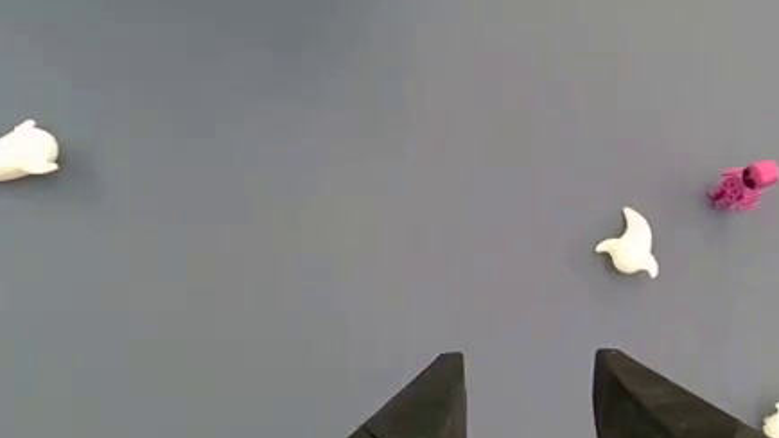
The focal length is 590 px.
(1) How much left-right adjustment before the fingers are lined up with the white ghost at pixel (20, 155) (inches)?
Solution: Left by 6.5 in
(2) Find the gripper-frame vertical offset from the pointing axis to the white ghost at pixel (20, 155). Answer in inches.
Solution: Up by 1.1 in
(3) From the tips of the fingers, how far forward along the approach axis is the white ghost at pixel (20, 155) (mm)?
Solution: ~104 mm
